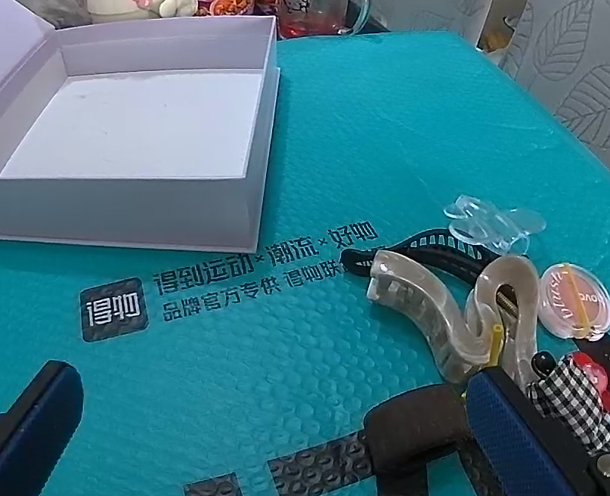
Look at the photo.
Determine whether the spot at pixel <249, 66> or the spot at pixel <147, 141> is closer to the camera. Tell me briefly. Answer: The spot at pixel <147, 141> is closer.
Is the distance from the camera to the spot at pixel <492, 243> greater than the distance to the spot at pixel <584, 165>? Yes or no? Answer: no
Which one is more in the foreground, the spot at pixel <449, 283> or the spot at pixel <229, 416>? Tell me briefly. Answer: The spot at pixel <229, 416> is closer.
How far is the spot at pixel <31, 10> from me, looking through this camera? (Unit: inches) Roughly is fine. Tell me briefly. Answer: It's about 14 inches away.
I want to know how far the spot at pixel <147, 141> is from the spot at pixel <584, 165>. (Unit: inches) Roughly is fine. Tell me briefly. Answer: Looks like 14 inches.
